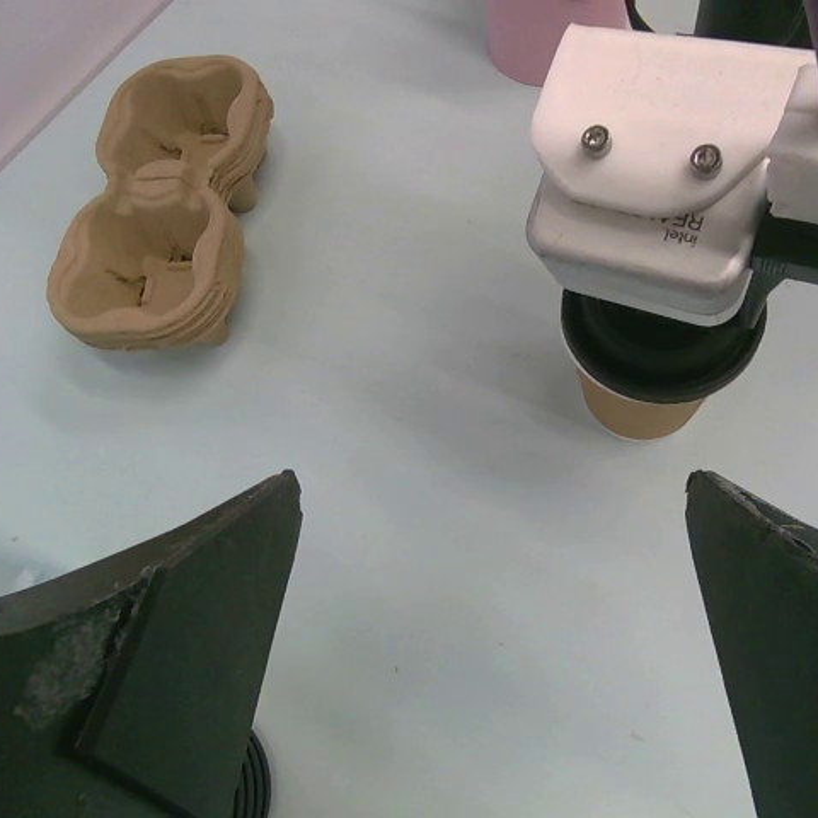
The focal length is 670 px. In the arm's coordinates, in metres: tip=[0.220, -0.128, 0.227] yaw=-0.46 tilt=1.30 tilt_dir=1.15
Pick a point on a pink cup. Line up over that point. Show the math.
Pink cup: at (524, 26)
Going straight down, the gripper lands at: (552, 614)
Error right in the picture ≈ -0.003 m
Error up in the picture ≈ 0.376 m
Picture right, in the arm's axes = (cos(yaw), sin(yaw)) = (cos(-0.46), sin(-0.46)) = (0.896, -0.444)
Picture up, in the arm's axes = (-sin(yaw), cos(yaw)) = (0.444, 0.896)
Move = error right * picture right + error up * picture up = -0.003 * (0.896, -0.444) + 0.376 * (0.444, 0.896) = (0.164, 0.338) m
Goal = tip + move = (0.220, -0.128) + (0.164, 0.338) = (0.384, 0.210) m
Length of the move = sqrt(0.164^2 + 0.338^2) = 0.376 m
Lined up before moving (within 0.02 m)? 0.376 >= 0.02, so no
